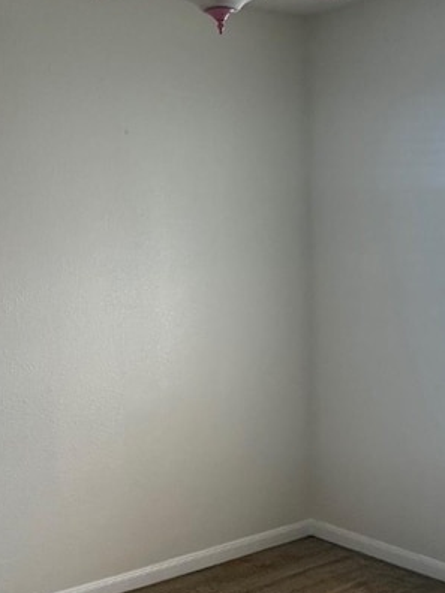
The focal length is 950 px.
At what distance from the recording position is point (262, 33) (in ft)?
14.4

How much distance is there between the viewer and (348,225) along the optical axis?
4.39 metres

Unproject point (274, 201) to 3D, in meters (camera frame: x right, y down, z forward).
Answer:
(0.25, -0.44, 4.46)

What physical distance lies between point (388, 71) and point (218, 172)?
866 millimetres

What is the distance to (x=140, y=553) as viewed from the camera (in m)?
4.07

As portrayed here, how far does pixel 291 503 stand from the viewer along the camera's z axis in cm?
462

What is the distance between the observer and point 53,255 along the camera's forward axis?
12.4ft

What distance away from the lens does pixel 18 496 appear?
372cm

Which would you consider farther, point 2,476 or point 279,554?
point 279,554

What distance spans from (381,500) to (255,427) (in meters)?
0.67

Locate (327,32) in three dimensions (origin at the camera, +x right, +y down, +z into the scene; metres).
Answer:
(0.49, -1.22, 4.43)

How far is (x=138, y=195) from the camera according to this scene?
4000mm

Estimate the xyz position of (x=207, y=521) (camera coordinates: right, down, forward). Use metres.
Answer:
(-0.07, 1.02, 4.30)

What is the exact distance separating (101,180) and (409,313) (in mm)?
1436

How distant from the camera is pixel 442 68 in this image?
393 cm

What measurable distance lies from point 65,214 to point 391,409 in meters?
1.67

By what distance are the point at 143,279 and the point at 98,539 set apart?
1102 mm

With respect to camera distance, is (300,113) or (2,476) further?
(300,113)

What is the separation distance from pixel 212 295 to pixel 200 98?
0.87m

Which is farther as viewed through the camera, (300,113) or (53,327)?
(300,113)

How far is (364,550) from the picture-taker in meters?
4.39
